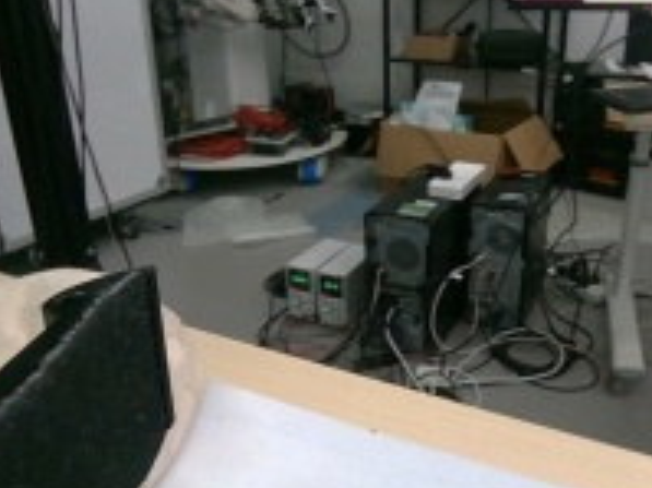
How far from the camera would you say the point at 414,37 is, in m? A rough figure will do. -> Roughly 3.24 m.
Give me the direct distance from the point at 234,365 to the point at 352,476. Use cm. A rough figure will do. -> Roughly 18 cm.
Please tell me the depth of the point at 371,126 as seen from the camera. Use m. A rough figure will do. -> Roughly 3.42 m.
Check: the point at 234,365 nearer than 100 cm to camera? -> Yep.
